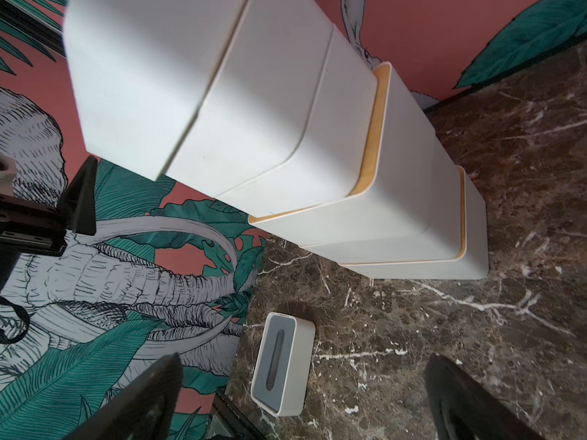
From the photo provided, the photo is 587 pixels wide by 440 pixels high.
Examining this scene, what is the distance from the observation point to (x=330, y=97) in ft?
0.597

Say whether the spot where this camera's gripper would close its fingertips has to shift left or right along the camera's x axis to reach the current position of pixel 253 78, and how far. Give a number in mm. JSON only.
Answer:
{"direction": "left", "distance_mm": 26}

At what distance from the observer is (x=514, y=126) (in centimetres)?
38.5

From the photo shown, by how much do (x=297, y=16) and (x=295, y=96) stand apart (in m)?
0.052

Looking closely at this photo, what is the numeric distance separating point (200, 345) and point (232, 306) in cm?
14.5

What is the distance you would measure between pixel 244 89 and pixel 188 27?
0.035 metres

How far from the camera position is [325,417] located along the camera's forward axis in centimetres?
45.9

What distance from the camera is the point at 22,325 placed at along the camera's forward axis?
56.1 centimetres

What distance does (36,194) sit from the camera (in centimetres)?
59.9

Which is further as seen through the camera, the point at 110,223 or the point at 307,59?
the point at 110,223

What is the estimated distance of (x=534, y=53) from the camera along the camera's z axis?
41.2 cm

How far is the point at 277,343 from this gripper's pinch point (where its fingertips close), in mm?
511

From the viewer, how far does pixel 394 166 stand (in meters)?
0.202

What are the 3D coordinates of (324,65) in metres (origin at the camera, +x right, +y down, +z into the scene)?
(0.023, -0.104, 0.180)

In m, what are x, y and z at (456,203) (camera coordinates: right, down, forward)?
(0.204, -0.019, 0.302)

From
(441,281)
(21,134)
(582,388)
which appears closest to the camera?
(582,388)

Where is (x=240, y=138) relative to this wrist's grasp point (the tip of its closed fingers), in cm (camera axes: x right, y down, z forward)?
(-3.7, -10.1, 6.5)

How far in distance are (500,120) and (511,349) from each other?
1.099ft

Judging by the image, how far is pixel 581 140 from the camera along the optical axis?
1.037 feet

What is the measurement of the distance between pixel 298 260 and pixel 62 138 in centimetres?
67.1

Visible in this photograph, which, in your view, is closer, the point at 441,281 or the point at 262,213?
the point at 262,213

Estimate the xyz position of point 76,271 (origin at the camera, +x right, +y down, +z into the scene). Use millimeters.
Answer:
(-537, 119, 625)

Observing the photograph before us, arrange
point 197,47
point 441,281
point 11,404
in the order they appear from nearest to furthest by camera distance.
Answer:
1. point 197,47
2. point 441,281
3. point 11,404

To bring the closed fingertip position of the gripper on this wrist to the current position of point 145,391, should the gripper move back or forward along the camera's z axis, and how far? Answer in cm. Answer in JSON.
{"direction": "back", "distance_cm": 2.0}

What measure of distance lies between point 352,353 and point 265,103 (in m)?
0.455

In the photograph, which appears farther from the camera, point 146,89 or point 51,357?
point 51,357

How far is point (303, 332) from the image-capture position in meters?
0.536
